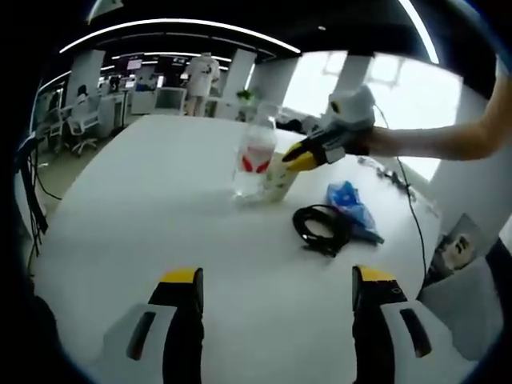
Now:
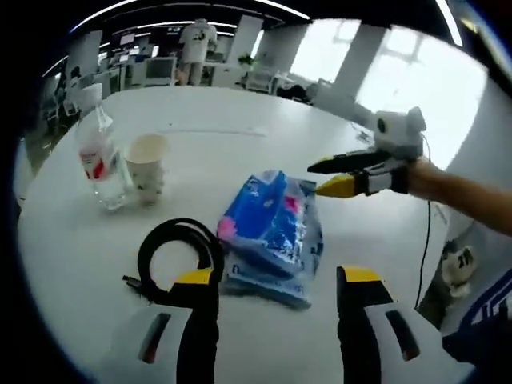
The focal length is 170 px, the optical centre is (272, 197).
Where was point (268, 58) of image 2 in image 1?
[260, 92]
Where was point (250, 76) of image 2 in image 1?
[247, 111]
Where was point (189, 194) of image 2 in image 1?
[299, 195]
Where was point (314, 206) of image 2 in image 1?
[361, 202]
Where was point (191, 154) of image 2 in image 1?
hidden
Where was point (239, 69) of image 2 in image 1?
[237, 103]
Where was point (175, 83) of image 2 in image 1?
[184, 115]
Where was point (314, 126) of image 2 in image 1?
hidden
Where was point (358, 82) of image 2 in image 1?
hidden
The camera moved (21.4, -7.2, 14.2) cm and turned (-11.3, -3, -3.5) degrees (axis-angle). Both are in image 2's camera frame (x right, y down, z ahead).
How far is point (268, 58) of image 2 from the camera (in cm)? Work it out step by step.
Same point in image 1: (260, 92)
Lens distortion: too large to triangulate
Depth by eye: about 380.4 cm
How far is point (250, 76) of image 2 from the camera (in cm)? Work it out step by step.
Same point in image 1: (247, 111)
Lens distortion: too large to triangulate
Depth by eye: about 250.8 cm
